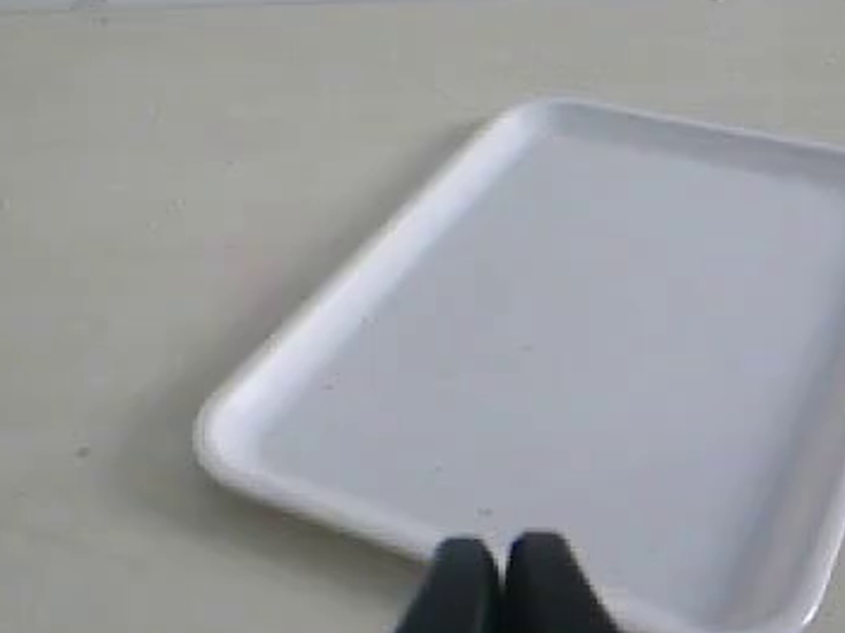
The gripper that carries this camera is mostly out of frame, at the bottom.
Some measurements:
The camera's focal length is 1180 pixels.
How far does the arm still need to advance before the fingertips are even with the tray near (588, 342)?
Answer:
283 mm
By how much, and which way, is the tray near (588, 342) off to the side of the gripper?
Answer:
right: 32 mm
